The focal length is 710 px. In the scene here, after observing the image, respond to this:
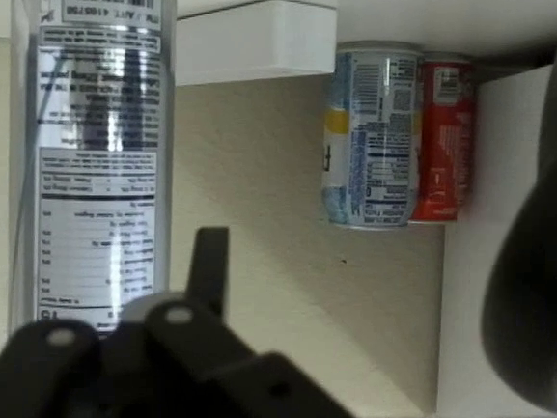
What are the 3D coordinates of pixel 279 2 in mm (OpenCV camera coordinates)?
(0, -93, 316)

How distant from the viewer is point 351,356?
0.60 m

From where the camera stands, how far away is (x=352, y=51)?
447mm

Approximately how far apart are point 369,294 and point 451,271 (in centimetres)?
6.9

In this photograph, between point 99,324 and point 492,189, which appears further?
point 492,189

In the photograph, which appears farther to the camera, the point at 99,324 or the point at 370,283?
the point at 370,283

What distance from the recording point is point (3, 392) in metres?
0.10

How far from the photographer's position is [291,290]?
57.5cm

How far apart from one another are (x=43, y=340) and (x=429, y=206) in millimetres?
413

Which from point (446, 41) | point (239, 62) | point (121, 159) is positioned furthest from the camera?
point (446, 41)

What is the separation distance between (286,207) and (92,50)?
356 mm

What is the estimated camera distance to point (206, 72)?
1.241 feet

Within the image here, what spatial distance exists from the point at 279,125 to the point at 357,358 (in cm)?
20.6

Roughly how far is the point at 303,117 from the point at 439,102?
11.6cm

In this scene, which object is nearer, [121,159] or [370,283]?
[121,159]

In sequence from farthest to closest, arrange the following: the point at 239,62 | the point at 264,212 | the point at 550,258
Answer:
the point at 264,212
the point at 239,62
the point at 550,258

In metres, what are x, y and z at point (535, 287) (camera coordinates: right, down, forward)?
(0.045, 0.014, 0.128)

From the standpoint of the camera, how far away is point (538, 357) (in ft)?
0.44

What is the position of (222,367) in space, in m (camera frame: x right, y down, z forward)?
(-0.008, 0.022, 0.101)

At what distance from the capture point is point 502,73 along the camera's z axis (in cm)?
51.7

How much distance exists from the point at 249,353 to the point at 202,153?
0.44 meters

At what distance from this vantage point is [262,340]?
573 millimetres

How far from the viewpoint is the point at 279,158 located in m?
0.56
